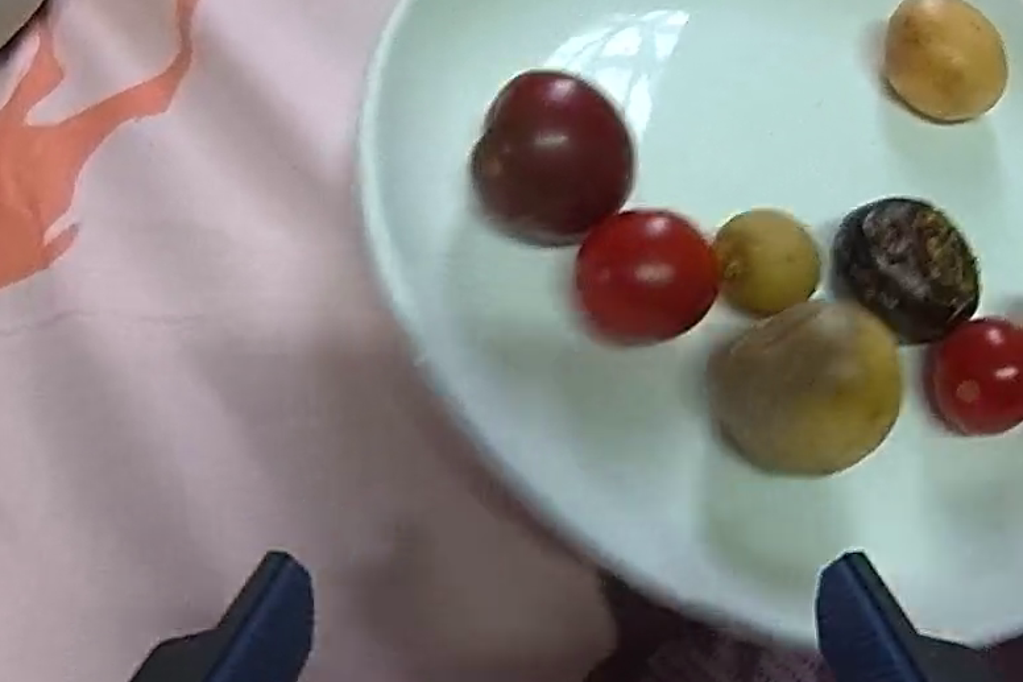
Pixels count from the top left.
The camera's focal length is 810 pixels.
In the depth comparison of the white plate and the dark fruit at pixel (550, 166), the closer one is the dark fruit.
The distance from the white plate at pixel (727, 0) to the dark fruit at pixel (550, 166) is 115 millimetres.
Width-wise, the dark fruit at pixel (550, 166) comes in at 36 millimetres.
